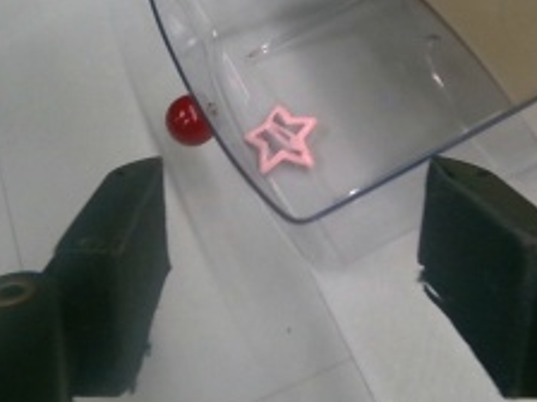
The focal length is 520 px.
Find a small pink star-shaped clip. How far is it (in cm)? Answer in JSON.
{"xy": [281, 132], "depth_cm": 20.3}
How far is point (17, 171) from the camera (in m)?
0.204
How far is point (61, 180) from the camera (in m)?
0.201
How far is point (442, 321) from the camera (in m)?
0.165
